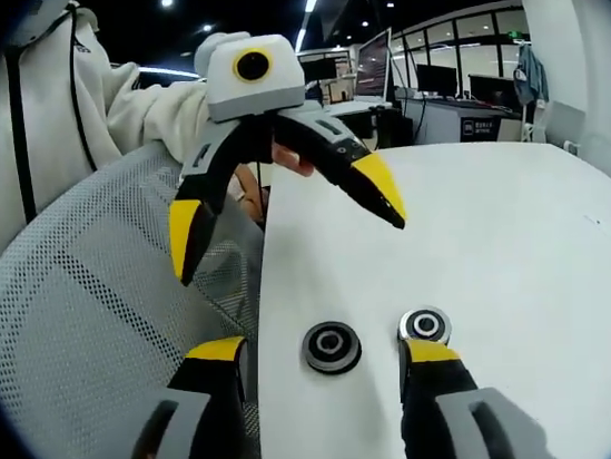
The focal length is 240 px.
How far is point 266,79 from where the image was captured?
144mm

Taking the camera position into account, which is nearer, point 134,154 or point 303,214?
point 134,154

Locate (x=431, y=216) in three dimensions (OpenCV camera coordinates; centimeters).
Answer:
(17.3, -1.8, 29.4)

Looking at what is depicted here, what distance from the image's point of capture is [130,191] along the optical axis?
0.176 m

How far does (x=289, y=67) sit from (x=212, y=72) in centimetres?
5.6

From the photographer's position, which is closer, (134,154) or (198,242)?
(198,242)

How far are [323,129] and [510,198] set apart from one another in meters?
0.365

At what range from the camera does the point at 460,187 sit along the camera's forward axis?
1.145ft

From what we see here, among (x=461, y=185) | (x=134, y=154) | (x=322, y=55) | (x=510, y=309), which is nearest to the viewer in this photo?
(x=510, y=309)

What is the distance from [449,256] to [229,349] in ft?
0.770

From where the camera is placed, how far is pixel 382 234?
0.926ft

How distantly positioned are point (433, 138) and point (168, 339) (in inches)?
95.25

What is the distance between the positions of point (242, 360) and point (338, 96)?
4.138 m

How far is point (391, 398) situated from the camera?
12.5 centimetres

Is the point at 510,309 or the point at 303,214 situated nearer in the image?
the point at 510,309

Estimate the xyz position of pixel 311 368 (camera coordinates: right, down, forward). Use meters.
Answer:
(0.003, 0.106, 0.159)

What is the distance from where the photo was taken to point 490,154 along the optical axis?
47.4cm

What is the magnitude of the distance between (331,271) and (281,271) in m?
0.057

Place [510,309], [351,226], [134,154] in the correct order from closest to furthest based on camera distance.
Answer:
[510,309] < [134,154] < [351,226]

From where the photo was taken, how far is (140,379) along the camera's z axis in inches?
4.31

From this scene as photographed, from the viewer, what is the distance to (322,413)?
0.413ft

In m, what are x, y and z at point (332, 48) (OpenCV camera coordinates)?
(0.525, -3.932, 4.018)

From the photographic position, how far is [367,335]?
0.174 metres
